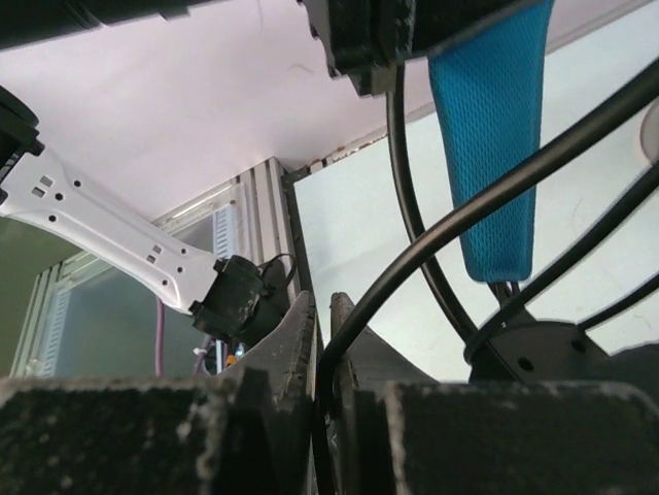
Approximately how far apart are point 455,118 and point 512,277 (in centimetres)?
5.6

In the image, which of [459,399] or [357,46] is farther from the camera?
[357,46]

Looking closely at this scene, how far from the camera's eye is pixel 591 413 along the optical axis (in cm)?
3.3

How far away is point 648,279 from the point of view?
14.96 inches

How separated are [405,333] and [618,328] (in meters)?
0.201

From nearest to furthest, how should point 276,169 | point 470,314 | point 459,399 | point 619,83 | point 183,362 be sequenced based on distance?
point 459,399
point 470,314
point 619,83
point 183,362
point 276,169

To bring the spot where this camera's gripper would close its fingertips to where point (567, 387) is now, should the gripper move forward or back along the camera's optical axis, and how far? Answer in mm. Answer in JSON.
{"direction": "back", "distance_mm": 115}

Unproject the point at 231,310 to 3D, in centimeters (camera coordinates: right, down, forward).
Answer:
(-10.3, 6.6, 46.2)

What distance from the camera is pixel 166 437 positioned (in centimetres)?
3.2

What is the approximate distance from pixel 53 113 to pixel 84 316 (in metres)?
0.353

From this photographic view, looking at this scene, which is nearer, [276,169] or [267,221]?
[267,221]

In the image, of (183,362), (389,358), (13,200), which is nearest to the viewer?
(389,358)

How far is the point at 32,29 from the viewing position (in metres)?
0.103

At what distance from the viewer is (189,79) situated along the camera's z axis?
0.623 metres

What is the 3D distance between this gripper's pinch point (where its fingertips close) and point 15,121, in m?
0.320

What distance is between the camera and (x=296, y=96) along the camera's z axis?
673 mm

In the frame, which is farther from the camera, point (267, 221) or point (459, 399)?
point (267, 221)

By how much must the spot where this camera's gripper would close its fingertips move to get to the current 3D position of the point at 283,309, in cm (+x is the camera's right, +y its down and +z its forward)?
(-5.7, 6.2, 42.1)

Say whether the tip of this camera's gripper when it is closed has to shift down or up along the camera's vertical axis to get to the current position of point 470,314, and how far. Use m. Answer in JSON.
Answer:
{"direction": "down", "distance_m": 0.052}

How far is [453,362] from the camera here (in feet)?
1.483

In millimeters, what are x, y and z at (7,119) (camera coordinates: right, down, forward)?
(-242, -96, 327)

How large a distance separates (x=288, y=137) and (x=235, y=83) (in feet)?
0.423

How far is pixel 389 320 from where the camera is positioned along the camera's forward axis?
1.665 feet

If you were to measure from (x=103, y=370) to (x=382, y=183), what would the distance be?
51.7 cm

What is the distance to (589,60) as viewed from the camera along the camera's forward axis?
0.561 m

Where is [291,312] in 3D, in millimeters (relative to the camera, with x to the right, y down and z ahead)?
(-10, 18, 122)

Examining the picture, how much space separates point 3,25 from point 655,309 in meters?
0.481
